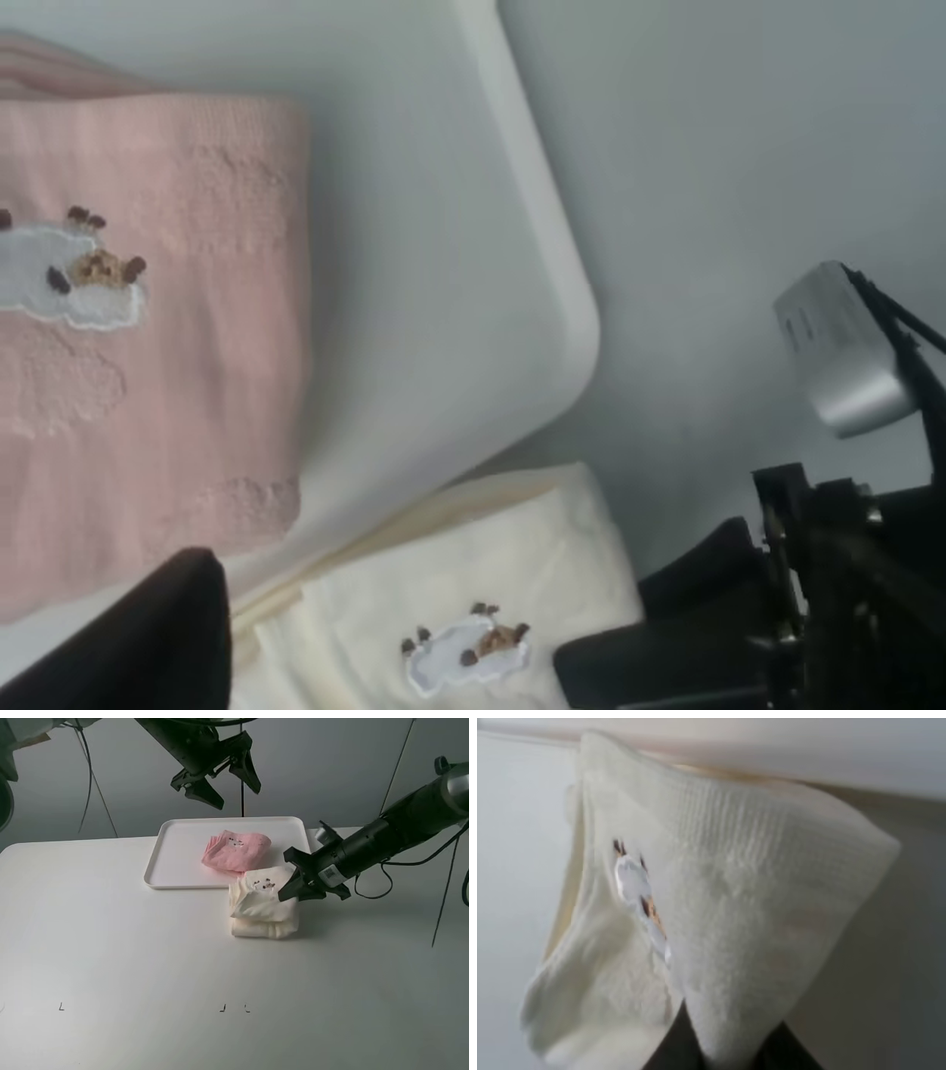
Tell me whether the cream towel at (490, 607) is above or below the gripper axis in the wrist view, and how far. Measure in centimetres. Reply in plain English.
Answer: Nudge it 11.9 cm down.
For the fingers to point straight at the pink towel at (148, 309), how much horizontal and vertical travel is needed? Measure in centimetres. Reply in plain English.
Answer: 8.2 cm to the left and 0.3 cm up to line up with the pink towel at (148, 309).
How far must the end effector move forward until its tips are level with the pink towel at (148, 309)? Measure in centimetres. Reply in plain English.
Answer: About 10.2 cm along the axis.
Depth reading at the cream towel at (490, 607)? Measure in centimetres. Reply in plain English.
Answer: Around 30.3 cm.
